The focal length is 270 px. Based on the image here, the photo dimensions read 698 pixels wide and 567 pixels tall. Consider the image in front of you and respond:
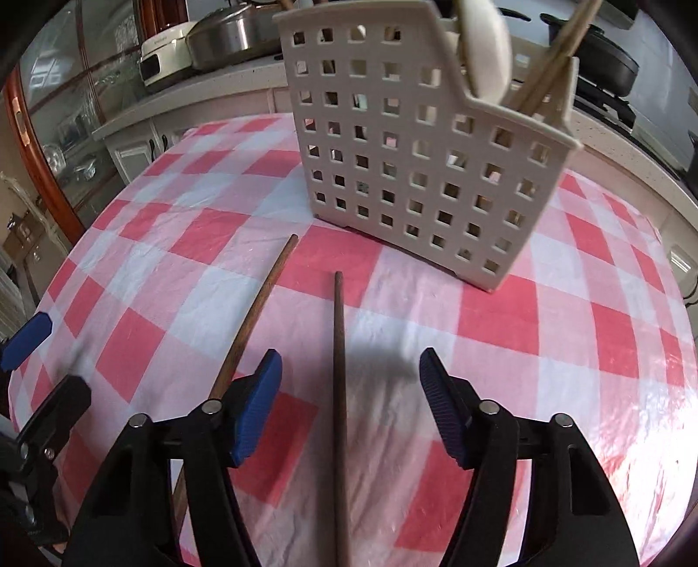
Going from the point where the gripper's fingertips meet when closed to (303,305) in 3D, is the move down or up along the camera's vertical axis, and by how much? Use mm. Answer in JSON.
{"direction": "up", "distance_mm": 27}

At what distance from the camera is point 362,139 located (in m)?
0.125

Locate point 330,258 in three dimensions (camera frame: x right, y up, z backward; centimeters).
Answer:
(-1.3, 2.0, -17.4)

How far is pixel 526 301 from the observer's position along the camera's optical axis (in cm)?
14.8

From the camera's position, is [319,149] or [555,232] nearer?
[319,149]

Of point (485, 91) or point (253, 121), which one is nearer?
point (485, 91)

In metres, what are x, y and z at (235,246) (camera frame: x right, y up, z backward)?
(-0.085, 0.031, -0.186)

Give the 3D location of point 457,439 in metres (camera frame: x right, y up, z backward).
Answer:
(0.033, -0.047, -0.069)

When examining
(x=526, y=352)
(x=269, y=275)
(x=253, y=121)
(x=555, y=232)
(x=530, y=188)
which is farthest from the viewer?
(x=253, y=121)

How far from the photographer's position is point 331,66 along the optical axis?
0.319ft

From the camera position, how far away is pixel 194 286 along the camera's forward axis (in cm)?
16.6

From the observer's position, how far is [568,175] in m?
0.253

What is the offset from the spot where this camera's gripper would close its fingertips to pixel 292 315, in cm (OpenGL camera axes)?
(-3.4, 2.1, -2.1)

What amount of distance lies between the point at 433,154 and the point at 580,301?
6.08 inches

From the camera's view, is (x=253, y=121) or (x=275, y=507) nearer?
(x=275, y=507)

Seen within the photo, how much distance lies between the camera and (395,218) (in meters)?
0.154

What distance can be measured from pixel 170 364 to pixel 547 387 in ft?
0.729

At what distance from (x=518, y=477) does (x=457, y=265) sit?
0.126 metres

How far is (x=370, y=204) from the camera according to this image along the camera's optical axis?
6.18 inches

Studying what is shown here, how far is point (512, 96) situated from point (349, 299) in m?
0.153

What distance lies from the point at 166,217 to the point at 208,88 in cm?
30.8

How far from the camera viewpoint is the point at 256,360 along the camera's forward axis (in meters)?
0.135

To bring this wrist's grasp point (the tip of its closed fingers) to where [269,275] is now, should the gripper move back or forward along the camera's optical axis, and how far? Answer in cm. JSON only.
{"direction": "forward", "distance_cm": 3.7}

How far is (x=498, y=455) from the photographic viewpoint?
54 mm

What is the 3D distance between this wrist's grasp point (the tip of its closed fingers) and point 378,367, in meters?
0.013

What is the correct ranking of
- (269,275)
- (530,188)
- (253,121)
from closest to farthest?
(530,188) < (269,275) < (253,121)

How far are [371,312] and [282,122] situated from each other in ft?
1.118
